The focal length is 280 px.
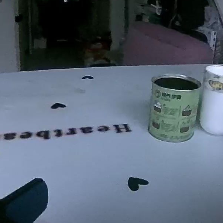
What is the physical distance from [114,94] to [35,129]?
0.621 feet

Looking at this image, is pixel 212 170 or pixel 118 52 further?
pixel 118 52

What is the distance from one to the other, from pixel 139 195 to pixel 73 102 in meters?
0.262

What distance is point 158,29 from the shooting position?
1.291 meters

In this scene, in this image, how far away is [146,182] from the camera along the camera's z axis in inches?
11.99

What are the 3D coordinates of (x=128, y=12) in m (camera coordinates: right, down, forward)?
(0.154, -0.962, 2.570)

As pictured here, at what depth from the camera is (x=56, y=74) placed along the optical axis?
0.649 meters

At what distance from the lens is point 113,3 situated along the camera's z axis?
2.731 metres

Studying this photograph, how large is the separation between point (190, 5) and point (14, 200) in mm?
1143

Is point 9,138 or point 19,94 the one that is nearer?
point 9,138

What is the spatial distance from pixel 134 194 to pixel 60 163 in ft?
0.339

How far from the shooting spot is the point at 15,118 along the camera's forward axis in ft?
1.446

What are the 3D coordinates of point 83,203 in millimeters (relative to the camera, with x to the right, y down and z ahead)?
(-29, 94, 272)

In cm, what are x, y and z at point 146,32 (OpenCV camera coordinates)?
(16.9, -39.0, 131.4)

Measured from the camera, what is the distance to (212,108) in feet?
1.246

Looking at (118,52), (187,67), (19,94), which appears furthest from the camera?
(118,52)

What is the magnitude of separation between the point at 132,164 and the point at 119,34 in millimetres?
2595

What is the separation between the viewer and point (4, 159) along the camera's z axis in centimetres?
33.7

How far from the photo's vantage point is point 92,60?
9.486 feet

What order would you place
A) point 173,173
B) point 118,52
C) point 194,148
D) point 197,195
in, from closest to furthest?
1. point 197,195
2. point 173,173
3. point 194,148
4. point 118,52

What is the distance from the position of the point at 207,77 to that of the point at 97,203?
0.230 meters

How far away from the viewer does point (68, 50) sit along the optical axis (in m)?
3.806

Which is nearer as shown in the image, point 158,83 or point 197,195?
point 197,195
